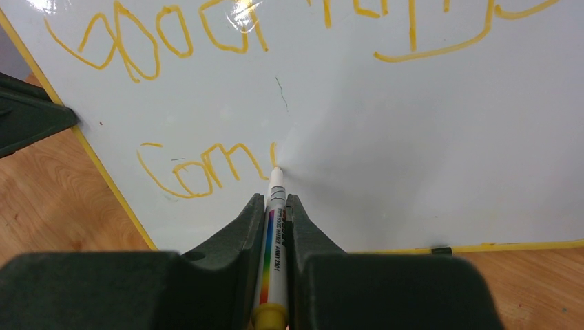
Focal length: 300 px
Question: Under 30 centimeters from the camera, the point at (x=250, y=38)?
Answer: Yes.

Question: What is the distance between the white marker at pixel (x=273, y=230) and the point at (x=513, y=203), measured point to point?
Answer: 17 centimeters.

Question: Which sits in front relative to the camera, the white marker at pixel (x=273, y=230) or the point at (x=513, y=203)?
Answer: The white marker at pixel (x=273, y=230).

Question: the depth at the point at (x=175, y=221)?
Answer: 25 centimeters.

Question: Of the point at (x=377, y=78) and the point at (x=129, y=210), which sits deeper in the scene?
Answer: The point at (x=129, y=210).

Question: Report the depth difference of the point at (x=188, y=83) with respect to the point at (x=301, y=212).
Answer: 6 centimeters.

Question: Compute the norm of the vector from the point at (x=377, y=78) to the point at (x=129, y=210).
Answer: 22 centimeters.

